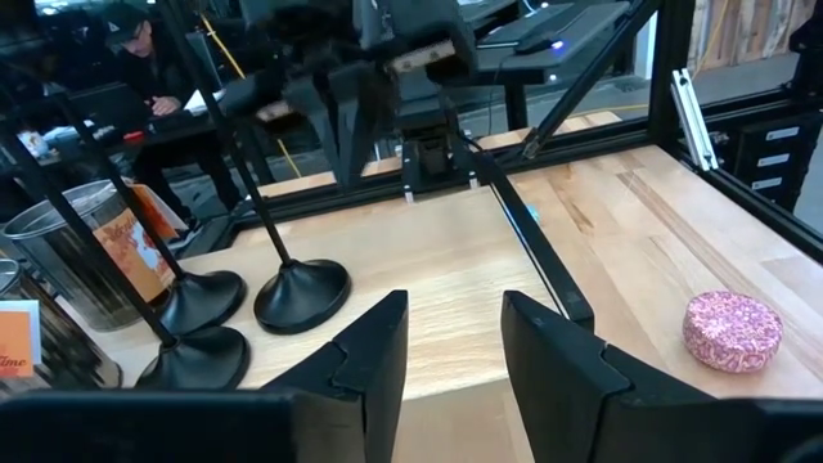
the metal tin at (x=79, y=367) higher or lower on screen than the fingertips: lower
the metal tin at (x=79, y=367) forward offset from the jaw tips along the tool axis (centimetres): 10.0
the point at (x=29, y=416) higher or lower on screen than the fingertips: lower
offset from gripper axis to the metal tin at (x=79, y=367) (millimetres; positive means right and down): [-204, 96]
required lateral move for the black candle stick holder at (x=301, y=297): left
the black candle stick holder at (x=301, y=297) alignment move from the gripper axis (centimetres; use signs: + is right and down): [-8.8, 8.0]
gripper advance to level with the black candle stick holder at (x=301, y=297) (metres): 0.154
